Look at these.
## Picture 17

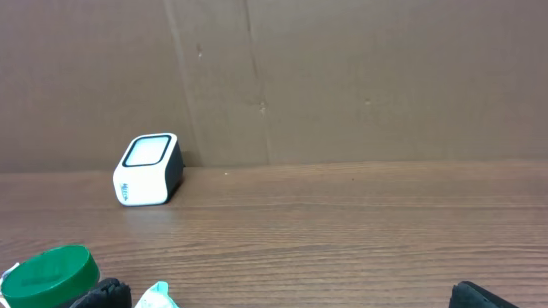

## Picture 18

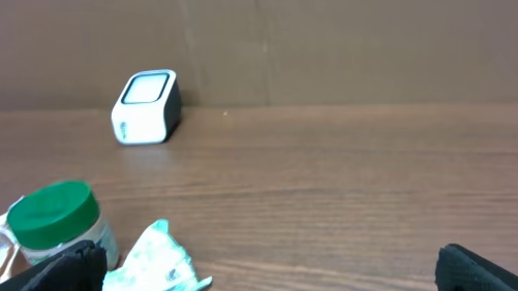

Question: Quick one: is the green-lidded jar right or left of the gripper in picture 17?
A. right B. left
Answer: B

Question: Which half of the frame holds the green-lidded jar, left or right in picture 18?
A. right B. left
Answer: B

